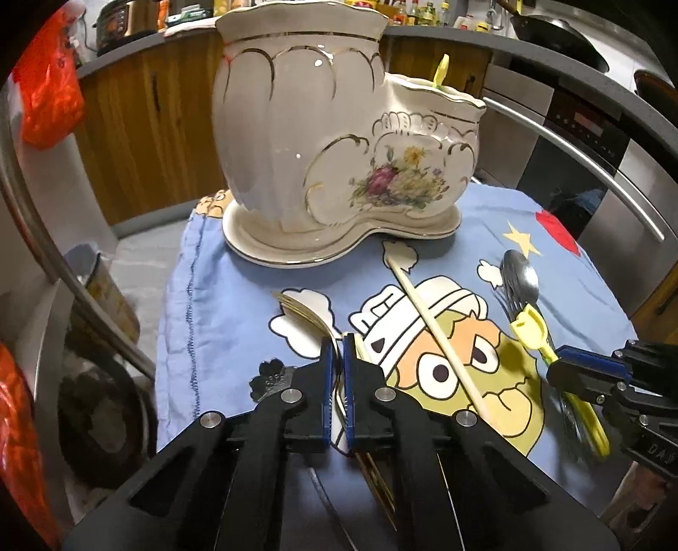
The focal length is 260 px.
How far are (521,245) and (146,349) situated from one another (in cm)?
88.1

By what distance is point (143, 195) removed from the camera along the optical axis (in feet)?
2.544

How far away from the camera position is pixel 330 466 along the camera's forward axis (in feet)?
0.313

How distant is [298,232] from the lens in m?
0.141

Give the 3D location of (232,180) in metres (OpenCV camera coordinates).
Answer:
(-0.057, -0.053, 0.123)

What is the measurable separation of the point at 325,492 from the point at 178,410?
0.258 feet

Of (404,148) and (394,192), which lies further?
(394,192)

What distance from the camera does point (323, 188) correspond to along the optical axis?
0.117 metres

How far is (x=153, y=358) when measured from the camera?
1.925 feet

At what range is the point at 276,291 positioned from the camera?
0.156 metres

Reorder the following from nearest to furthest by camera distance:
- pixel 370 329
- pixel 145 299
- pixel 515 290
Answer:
1. pixel 370 329
2. pixel 515 290
3. pixel 145 299

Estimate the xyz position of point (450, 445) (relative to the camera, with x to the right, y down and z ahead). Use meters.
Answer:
(0.033, 0.049, 0.062)

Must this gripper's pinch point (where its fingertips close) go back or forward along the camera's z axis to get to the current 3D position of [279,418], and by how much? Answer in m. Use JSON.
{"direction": "back", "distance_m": 0.063}

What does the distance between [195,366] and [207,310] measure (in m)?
0.036

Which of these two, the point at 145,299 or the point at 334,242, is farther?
the point at 145,299

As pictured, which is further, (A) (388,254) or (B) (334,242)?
(A) (388,254)

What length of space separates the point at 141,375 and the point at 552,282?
741 millimetres

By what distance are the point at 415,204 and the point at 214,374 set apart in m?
0.153

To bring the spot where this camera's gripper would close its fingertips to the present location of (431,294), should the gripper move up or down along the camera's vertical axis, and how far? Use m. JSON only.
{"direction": "up", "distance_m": 0.025}

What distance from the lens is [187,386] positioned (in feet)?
0.348

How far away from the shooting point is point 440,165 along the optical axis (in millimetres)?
133

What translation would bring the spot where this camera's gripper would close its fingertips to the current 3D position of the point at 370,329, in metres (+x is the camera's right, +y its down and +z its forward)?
(0.018, -0.007, 0.015)

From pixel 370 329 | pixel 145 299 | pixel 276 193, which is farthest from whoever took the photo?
pixel 145 299

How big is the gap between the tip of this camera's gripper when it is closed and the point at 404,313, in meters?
0.049

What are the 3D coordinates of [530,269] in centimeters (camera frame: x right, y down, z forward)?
(15.9, -0.9, 17.7)

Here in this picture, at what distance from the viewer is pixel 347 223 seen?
0.497ft

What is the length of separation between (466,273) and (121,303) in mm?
789
